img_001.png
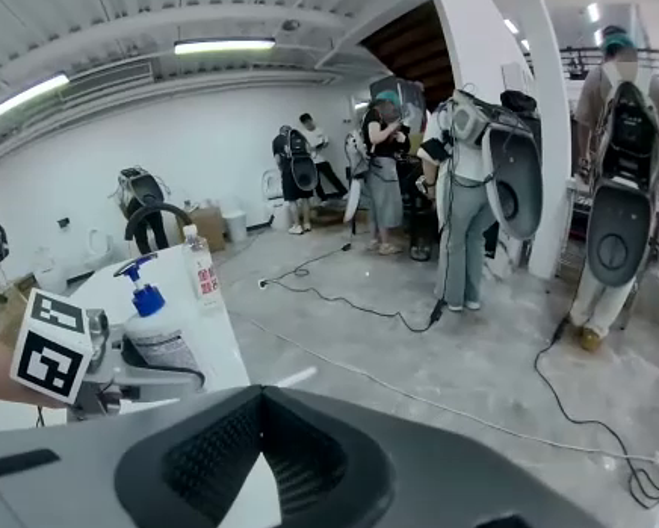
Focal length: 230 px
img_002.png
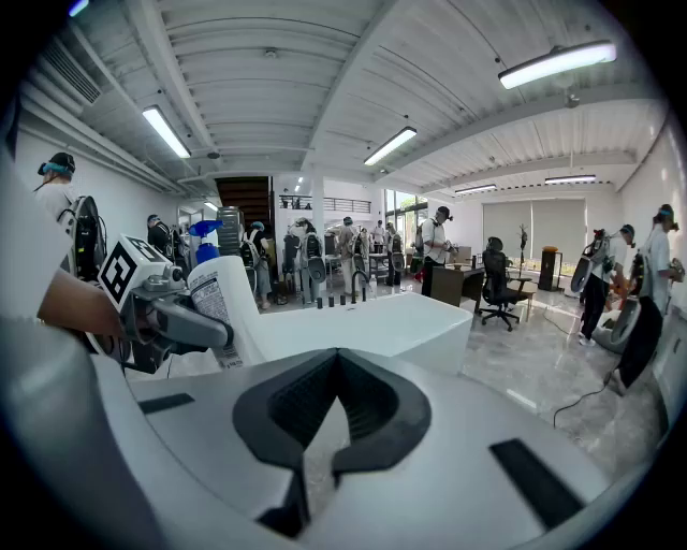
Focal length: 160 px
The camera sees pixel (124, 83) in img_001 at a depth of 1.80 m.
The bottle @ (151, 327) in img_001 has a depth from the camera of 0.18 m.
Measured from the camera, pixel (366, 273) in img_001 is 2.00 m away.
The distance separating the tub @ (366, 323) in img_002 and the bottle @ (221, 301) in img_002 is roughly 0.99 m.
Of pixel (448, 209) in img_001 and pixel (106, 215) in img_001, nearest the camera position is pixel (448, 209) in img_001.
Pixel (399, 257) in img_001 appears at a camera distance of 2.23 m.
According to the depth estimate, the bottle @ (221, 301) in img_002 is 0.16 m from the camera.
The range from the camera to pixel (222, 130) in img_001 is 3.11 m.
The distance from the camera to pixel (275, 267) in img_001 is 2.27 m.
